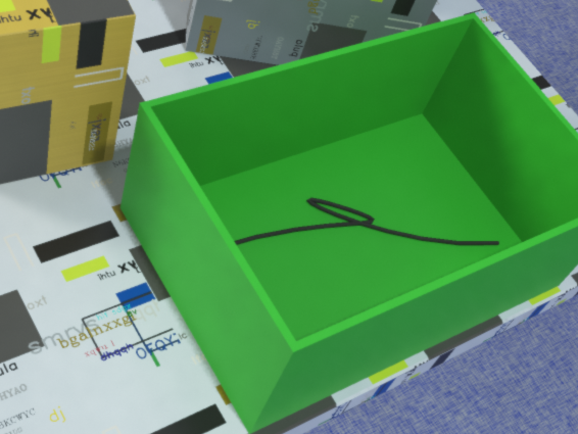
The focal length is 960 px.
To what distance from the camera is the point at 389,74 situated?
77.0 cm

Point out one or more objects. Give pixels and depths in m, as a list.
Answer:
- box (42,63): 0.626 m

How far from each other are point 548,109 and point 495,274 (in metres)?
0.15

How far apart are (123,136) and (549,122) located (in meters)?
0.33

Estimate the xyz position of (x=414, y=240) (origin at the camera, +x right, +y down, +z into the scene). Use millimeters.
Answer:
(101, 19, 774)

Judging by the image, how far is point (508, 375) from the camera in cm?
167.9

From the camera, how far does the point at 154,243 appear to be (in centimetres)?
68.7

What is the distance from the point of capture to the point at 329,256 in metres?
0.74

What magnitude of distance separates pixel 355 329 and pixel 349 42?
33.6 cm

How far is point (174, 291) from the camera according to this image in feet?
2.24

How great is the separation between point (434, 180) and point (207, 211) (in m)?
0.28

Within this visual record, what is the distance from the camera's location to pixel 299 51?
2.764ft

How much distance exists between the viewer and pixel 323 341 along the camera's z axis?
0.57 m

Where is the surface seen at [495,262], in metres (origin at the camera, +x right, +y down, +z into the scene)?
(0.135, 0.030, 0.629)

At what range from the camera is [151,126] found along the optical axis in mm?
626
